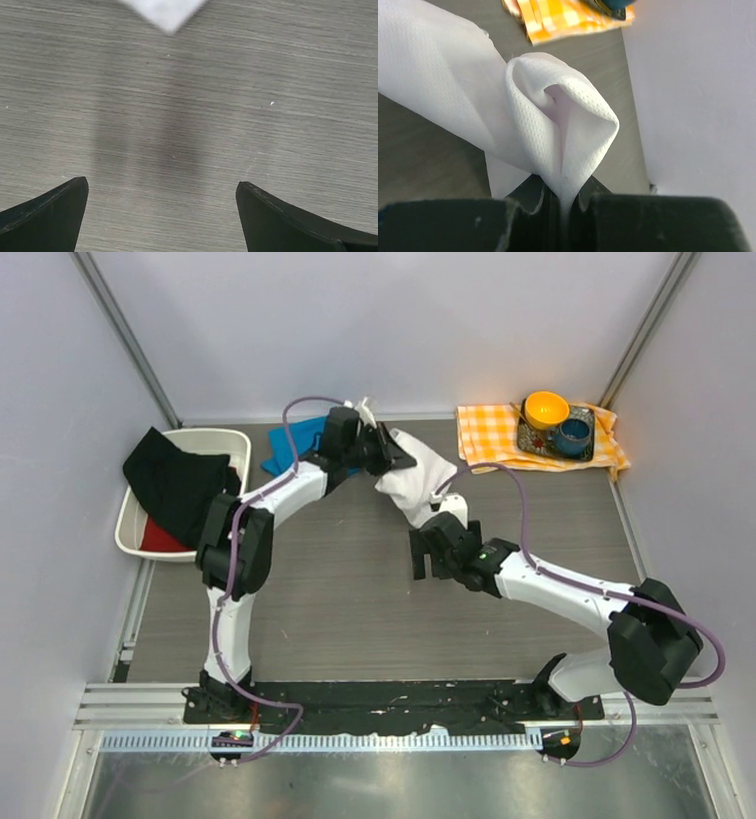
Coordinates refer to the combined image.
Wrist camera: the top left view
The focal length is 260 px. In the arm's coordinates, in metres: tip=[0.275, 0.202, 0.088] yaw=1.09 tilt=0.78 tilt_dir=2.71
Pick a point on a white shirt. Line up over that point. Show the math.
White shirt: at (164, 9)
Where the gripper would land: (165, 169)
Error right in the image ≈ -0.002 m
Error up in the image ≈ 0.127 m
Image right, in the arm's axes = (cos(yaw), sin(yaw)) = (cos(1.09), sin(1.09)) = (0.462, 0.887)
Image up, in the arm's axes = (-sin(yaw), cos(yaw)) = (-0.887, 0.462)
Move = error right × image right + error up × image up = -0.002 × (0.462, 0.887) + 0.127 × (-0.887, 0.462) = (-0.114, 0.057) m
New position = tip + move = (0.275, 0.202) + (-0.114, 0.057) = (0.161, 0.259) m
Length of the move = √((-0.114)² + 0.057²) = 0.127 m
Lined up already (within 0.02 m)? 0.127 ≥ 0.02, so no
